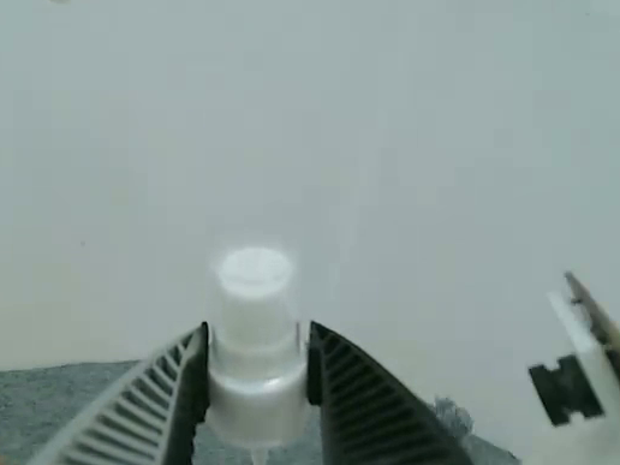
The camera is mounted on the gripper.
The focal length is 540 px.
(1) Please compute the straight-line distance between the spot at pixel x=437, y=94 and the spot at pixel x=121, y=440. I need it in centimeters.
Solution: approximately 74.2 cm
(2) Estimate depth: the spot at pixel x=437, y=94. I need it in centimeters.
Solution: approximately 76.3 cm
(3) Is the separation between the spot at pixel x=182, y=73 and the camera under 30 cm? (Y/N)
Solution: N
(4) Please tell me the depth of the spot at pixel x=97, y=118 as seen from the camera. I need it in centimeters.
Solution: approximately 57.1 cm
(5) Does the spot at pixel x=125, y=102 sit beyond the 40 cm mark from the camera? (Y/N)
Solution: Y
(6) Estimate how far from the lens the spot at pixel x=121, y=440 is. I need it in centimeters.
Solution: approximately 8.7 cm
